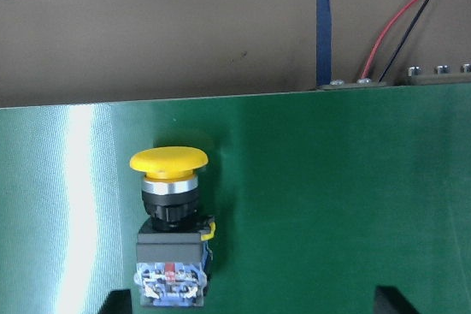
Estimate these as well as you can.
1. Is the yellow button left or right of the robot hand?
left
2. how far ahead along the gripper direction is the yellow button
Around 2 inches forward.
